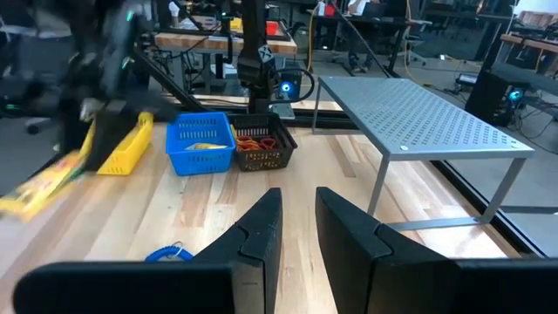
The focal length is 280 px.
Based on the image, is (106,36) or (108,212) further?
(108,212)

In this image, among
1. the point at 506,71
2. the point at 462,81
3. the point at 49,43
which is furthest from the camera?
the point at 462,81

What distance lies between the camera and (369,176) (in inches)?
21.31

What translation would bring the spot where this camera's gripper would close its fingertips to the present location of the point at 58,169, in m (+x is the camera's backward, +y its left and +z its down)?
(-0.180, 0.235, -0.003)

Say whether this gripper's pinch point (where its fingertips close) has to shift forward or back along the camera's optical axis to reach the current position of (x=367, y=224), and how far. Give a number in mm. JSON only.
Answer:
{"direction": "back", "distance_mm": 35}

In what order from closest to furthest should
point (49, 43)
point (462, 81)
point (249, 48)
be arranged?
point (49, 43)
point (249, 48)
point (462, 81)

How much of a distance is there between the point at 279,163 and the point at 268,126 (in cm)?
13.1

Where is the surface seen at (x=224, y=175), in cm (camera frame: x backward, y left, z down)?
(-50.7, 9.5, 3.8)

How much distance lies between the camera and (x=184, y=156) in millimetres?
462

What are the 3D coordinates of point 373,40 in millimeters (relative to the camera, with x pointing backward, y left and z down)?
(-4291, -1451, -1725)

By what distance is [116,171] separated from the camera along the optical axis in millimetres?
470

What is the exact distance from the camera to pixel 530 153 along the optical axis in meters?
0.379

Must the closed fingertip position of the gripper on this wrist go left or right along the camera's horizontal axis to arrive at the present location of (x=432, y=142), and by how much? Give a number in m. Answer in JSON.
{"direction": "right", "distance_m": 0.199}

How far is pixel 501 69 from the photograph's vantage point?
3.076 m

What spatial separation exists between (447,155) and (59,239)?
51.3 cm

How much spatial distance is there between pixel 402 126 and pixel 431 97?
0.591 ft

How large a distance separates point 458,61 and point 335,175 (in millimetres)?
5266

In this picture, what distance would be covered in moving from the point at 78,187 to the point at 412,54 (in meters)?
5.123

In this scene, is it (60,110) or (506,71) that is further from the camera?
(506,71)

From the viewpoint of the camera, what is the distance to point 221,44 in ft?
5.003

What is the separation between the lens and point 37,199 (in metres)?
0.262

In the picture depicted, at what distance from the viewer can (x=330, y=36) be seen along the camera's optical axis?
433.6cm

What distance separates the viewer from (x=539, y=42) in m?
2.847

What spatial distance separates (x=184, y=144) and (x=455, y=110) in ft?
1.681

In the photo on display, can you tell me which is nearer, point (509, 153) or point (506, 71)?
point (509, 153)

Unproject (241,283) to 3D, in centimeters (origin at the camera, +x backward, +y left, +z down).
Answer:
(-3.8, 0.5, 1.7)

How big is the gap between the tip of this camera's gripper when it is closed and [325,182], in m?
0.413
